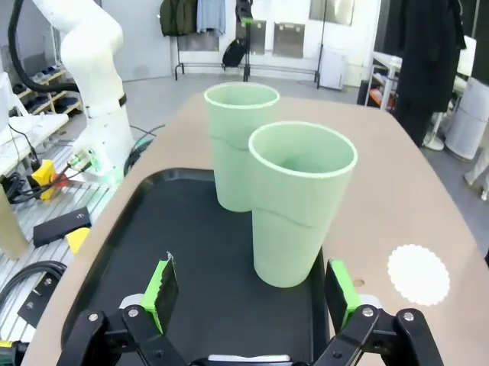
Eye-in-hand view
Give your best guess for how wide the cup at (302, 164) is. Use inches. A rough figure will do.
3 inches.

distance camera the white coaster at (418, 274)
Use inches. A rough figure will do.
12 inches.

